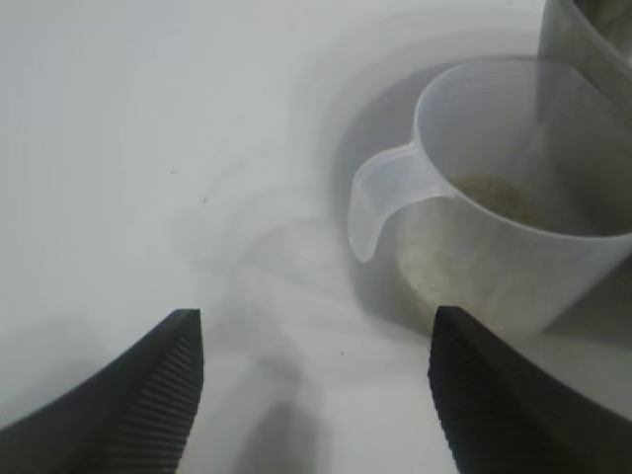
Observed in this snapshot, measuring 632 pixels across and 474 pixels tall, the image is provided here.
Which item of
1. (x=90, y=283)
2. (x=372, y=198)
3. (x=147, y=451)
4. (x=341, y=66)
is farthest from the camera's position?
(x=341, y=66)

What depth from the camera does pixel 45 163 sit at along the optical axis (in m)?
0.236

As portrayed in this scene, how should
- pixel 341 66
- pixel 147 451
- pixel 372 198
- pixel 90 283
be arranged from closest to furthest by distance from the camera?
1. pixel 147 451
2. pixel 372 198
3. pixel 90 283
4. pixel 341 66

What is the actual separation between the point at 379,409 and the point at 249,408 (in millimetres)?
45

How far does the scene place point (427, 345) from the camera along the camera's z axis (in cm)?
18.9

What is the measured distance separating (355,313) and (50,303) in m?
0.117

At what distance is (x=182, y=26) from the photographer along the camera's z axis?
0.300 metres

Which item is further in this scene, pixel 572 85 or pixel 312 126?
pixel 312 126

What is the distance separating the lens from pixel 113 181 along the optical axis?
23.2cm

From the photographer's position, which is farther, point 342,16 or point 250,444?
point 342,16

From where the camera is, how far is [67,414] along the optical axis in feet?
0.246

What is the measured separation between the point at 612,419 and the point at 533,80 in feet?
0.439

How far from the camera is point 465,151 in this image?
0.201 m

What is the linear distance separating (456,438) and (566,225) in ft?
0.369

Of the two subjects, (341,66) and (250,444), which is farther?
(341,66)

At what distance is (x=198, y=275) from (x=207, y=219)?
0.028 meters

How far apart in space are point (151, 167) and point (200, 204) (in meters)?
0.033

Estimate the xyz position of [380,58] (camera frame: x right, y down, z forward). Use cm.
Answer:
(3.5, -9.4, 29.0)

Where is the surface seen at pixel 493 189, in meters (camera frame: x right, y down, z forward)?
(0.069, -0.013, 0.201)

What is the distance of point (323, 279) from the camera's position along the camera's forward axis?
20.5cm

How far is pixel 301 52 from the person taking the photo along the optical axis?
0.951 ft

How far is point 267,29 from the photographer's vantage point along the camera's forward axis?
30.0 cm

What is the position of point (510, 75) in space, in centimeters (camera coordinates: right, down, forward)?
(6.7, -5.1, 17.7)
